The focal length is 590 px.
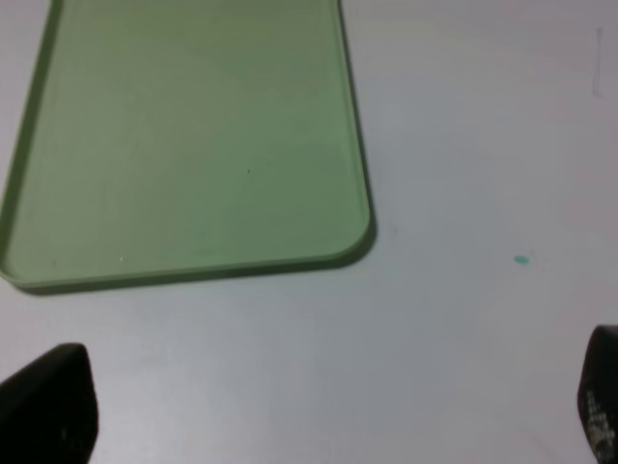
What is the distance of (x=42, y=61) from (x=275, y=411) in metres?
0.376

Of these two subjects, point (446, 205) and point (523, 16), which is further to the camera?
point (523, 16)

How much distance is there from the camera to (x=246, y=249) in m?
0.408

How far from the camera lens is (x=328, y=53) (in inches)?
20.24

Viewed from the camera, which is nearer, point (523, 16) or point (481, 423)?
point (481, 423)

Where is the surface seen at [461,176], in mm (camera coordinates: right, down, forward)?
(113, -40, 436)

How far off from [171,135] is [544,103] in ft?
0.977

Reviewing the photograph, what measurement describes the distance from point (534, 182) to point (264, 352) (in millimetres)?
230

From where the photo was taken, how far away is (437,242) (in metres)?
0.406

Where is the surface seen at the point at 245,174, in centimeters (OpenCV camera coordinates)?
(-4.7, -4.2, 44.5)

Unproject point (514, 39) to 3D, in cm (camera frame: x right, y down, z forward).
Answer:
(17.9, -16.5, 51.4)

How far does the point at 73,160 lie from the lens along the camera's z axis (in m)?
0.461

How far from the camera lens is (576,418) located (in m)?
0.338

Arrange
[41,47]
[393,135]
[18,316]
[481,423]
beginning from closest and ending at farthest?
[481,423], [18,316], [393,135], [41,47]

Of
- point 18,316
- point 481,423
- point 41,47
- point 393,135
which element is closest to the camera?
point 481,423

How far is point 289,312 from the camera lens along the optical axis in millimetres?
383

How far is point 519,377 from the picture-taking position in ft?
1.155

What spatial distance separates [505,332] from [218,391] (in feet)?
0.592

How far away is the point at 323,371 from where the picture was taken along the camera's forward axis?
14.17 inches

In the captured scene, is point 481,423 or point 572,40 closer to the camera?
point 481,423

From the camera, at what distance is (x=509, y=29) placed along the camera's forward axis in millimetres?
521

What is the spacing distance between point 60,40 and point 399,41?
1.009 feet

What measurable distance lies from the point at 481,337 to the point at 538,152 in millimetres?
161
